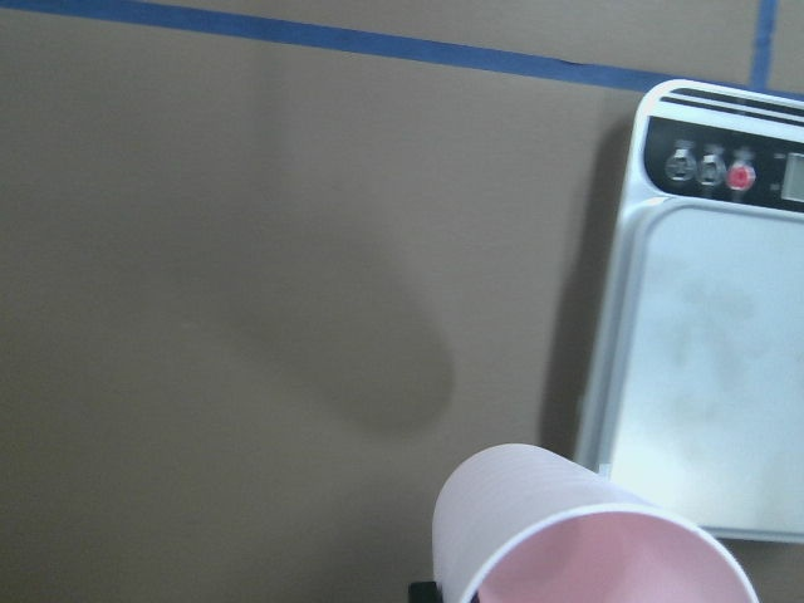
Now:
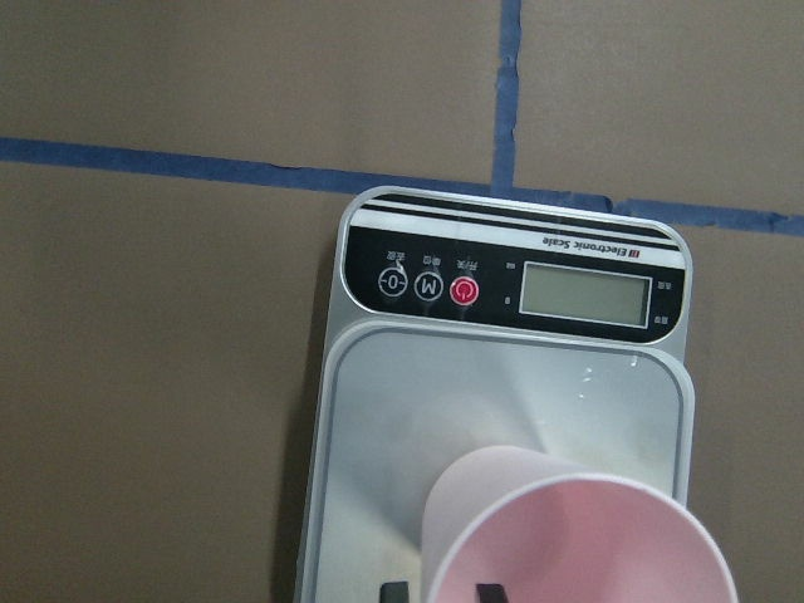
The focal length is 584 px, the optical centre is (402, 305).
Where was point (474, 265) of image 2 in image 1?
[747, 155]
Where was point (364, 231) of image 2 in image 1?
[659, 121]
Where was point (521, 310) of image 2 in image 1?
[783, 196]
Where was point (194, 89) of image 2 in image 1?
out of view
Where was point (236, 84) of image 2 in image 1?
out of view
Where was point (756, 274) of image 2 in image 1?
out of view
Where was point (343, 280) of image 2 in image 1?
[637, 164]
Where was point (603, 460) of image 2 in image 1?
out of view
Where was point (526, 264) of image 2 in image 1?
[793, 155]
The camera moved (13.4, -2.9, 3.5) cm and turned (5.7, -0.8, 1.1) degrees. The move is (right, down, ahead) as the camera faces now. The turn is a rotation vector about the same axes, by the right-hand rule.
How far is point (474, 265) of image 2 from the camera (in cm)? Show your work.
In image 1: (747, 155)
Lens distortion: small
With the camera's turn undone = (747, 155) rotated by (-5.7, 0.8, -1.1) degrees = (748, 208)
Shift in x = 748 - 474 = 274 px
Pixels from centre = 748 - 402 = 346 px
Depth = (focal length * move right - pixels from centre * move ahead) / shift = (584 * 13.4 - 346 * 3.5) / 274 = (7825.6 - 1211) / 274 = 6614.6 / 274 = 24.1 cm
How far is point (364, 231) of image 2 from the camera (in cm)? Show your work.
In image 1: (659, 121)
Lens distortion: small
With the camera's turn undone = (659, 121) rotated by (-5.7, 0.8, -1.1) degrees = (659, 177)
Shift in x = 659 - 364 = 295 px
Pixels from centre = 659 - 402 = 257 px
Depth = (focal length * move right - pixels from centre * move ahead) / shift = (584 * 13.4 - 257 * 3.5) / 295 = (7825.6 - 899.5) / 295 = 6926.1 / 295 = 23.5 cm
